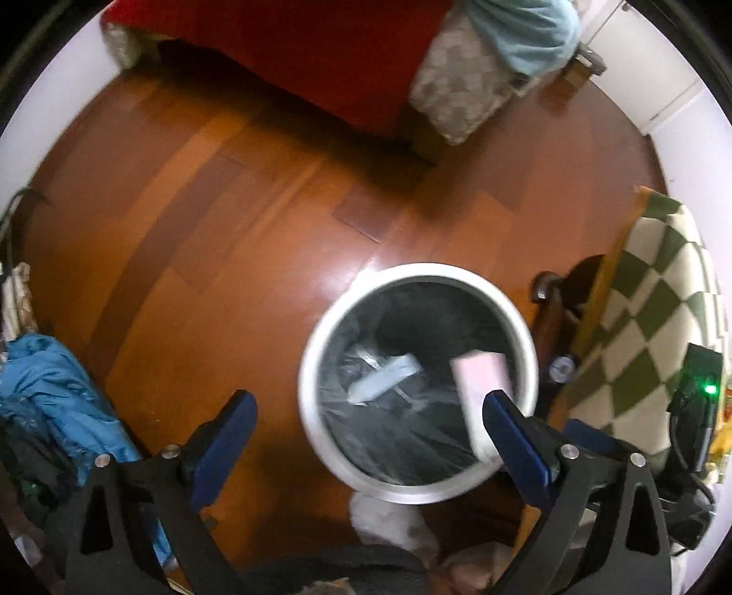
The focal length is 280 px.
[request] Say which is nearer to the lens: pixel [374, 314] or the white round trash bin at [414, 491]. Answer in a sentence.
[reply] It looks like the white round trash bin at [414, 491] is nearer.
[request] From the camera's point of view, is pixel [175, 388] more than 0.2 m away?
[reply] yes
